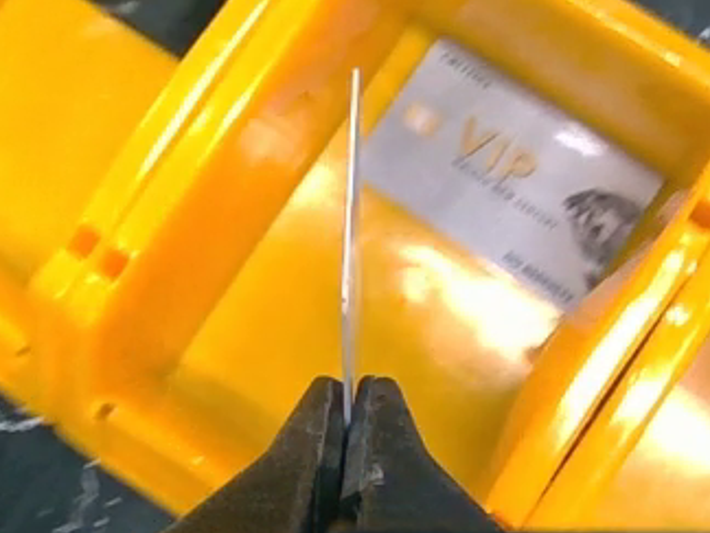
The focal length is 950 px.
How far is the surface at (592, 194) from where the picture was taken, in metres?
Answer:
roughly 0.296 m
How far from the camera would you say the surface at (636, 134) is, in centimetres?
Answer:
roughly 27.4 cm
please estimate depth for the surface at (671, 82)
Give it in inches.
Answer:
roughly 9.0 in
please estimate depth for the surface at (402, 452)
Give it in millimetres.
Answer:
roughly 107 mm
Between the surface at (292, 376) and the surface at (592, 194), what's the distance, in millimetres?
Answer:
roughly 111 mm
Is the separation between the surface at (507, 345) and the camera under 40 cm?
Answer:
yep
